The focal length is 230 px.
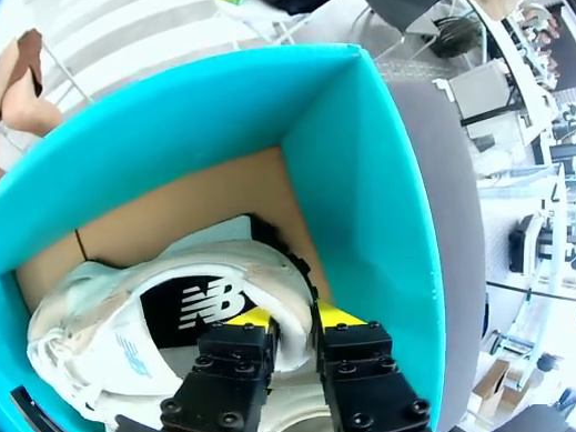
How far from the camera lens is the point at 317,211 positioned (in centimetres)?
17.7

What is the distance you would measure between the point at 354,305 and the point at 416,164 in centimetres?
13.3

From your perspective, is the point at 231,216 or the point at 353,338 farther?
the point at 231,216

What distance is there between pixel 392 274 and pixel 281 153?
0.138m

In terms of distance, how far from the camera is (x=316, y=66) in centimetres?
7.5

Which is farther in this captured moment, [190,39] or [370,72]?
[190,39]

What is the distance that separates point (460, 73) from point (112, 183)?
8.130ft

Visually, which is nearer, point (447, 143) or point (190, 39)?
point (447, 143)

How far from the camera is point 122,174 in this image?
0.106 meters

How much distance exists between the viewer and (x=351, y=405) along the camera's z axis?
48mm

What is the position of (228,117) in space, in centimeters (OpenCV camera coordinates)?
(-2.8, -4.6, 10.1)

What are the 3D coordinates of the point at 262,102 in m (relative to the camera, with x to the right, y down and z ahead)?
(-0.012, -0.052, 0.098)

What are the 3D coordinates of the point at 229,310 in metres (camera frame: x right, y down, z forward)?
(-0.039, 0.062, 0.141)

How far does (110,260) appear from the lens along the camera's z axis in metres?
0.162

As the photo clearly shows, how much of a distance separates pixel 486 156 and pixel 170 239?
2354mm

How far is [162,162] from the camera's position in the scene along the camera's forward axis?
122mm

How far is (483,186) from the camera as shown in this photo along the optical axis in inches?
57.00

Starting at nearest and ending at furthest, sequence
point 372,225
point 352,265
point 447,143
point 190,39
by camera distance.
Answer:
point 372,225 → point 352,265 → point 447,143 → point 190,39

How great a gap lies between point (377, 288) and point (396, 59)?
5.460 feet

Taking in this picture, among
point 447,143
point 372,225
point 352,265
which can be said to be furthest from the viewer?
point 447,143

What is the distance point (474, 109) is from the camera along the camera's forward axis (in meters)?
1.240

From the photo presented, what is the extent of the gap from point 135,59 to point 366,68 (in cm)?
128.8

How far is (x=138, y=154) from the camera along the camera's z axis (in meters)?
0.093
